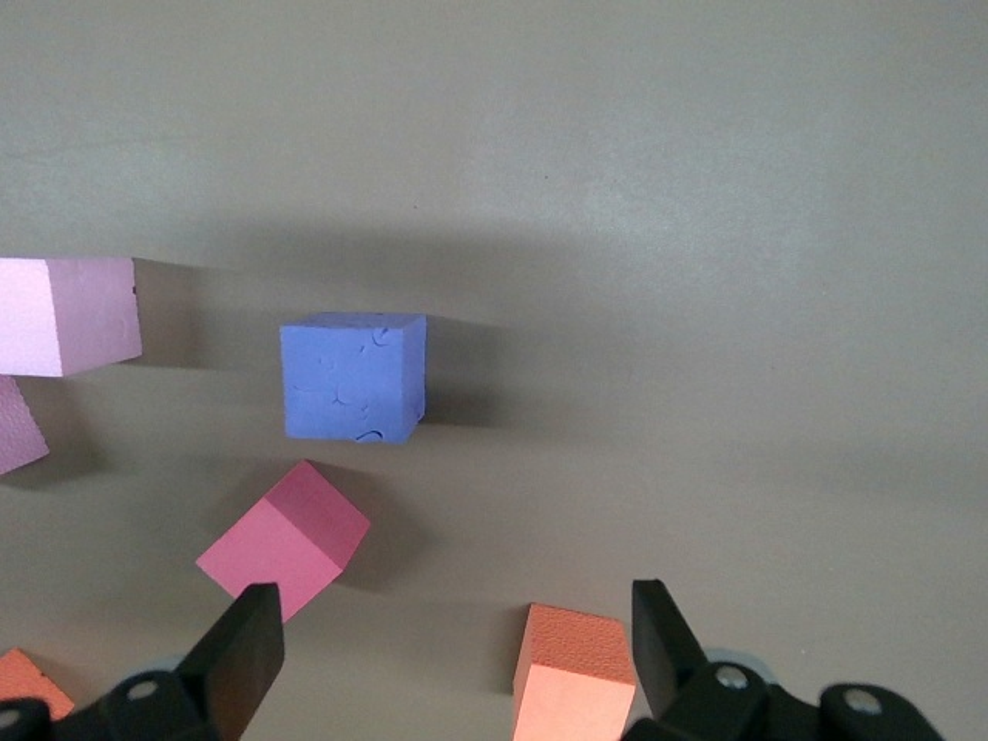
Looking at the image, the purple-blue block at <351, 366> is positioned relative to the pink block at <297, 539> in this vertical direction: up.
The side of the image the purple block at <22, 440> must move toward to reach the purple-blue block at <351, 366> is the right.
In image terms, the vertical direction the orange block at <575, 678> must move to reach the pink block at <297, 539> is up.
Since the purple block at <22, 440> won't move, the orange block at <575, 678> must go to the left in the image to meet it.
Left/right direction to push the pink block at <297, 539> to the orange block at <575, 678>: right.
